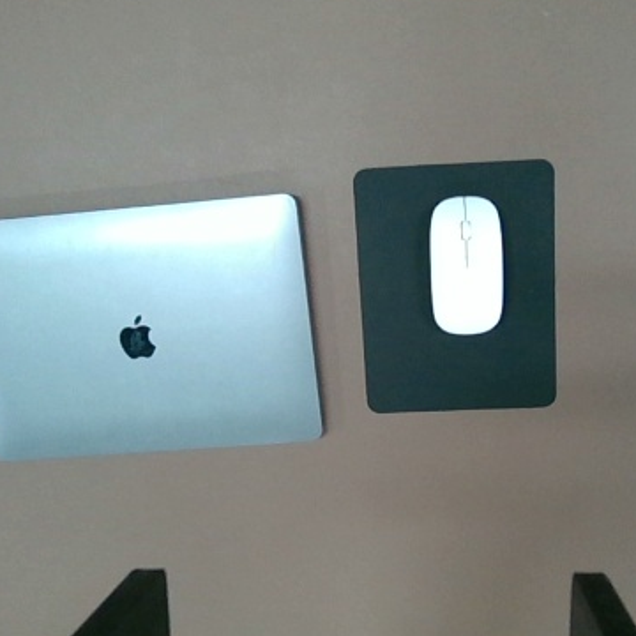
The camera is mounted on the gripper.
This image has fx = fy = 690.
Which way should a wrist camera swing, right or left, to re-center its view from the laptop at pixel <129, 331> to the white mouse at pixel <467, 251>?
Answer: right
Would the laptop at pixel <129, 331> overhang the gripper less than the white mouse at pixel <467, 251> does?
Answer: no
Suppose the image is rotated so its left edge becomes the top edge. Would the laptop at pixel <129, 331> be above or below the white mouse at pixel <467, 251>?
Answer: above
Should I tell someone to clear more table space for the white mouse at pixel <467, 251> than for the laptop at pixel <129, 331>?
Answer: no
